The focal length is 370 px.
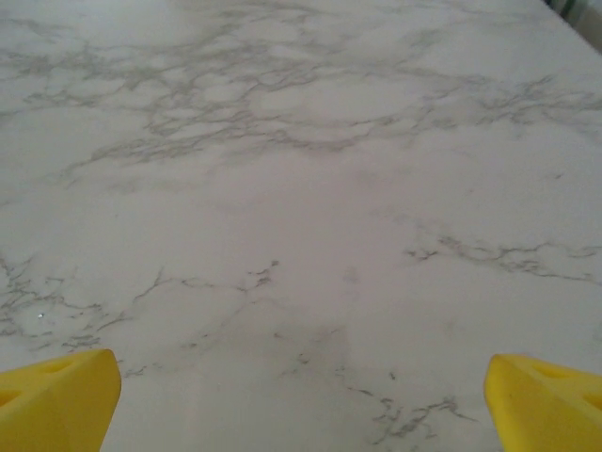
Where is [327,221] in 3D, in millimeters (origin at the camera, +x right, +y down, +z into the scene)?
(14, -4, 192)

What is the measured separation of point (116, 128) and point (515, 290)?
24.7 centimetres

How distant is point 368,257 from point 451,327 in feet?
0.16

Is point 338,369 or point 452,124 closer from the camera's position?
point 338,369

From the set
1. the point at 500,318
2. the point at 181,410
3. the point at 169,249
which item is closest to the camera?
the point at 181,410

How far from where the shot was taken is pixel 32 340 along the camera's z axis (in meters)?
0.15

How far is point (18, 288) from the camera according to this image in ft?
0.55

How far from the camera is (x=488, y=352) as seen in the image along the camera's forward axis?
15.1 centimetres

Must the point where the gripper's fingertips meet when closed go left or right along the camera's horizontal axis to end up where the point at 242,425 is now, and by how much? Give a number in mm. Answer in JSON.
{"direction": "left", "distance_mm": 22}

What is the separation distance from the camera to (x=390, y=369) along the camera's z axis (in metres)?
0.15

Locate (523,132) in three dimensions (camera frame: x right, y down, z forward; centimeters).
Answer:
(14.5, -6.3, 23.9)

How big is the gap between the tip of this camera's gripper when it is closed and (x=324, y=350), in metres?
0.06

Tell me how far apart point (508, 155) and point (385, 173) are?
8.0 centimetres

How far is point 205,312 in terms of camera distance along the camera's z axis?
0.16 m

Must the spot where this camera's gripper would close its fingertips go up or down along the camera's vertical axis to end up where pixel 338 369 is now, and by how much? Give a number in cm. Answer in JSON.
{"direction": "down", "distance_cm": 2.0}

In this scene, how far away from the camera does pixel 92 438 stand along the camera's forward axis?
3.33 inches

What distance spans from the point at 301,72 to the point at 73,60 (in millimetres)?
181

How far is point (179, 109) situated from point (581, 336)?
25.7 centimetres

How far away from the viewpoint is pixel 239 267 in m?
0.17

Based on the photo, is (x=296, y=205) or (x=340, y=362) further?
(x=296, y=205)

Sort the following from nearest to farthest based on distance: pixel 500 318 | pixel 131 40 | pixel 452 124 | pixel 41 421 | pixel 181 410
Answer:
1. pixel 41 421
2. pixel 181 410
3. pixel 500 318
4. pixel 452 124
5. pixel 131 40

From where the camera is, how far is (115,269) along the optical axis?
17.4 cm

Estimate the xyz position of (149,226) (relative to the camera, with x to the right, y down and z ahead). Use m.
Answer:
(-0.078, -0.001, 0.190)

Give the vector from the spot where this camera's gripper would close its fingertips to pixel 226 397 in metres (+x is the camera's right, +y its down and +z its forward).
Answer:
(-0.029, 0.028, 0.046)

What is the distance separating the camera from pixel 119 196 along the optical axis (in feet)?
0.66

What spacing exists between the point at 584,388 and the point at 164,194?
0.19 m

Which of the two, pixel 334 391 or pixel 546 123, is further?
pixel 546 123
